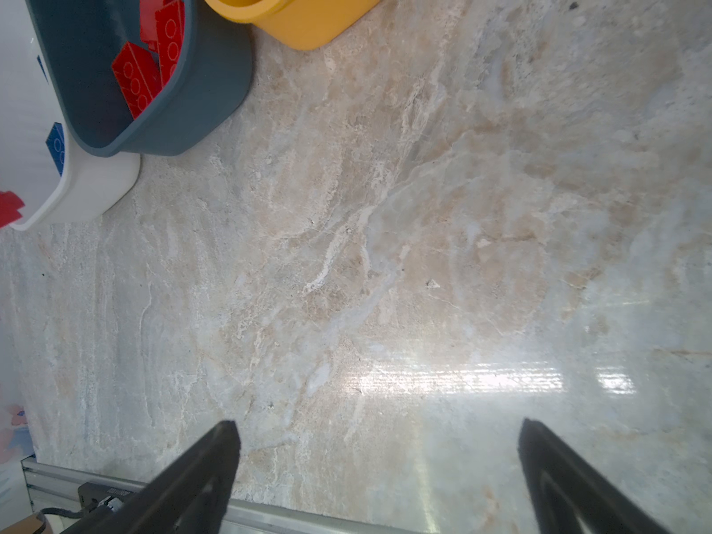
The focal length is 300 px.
Give the fingertip-relative position of the yellow tub at pixel (302, 23), gripper frame. [cm] A rough figure will do. Write numbers in words.

Left: five centimetres / up: thirteen centimetres / forward: seventeen centimetres.

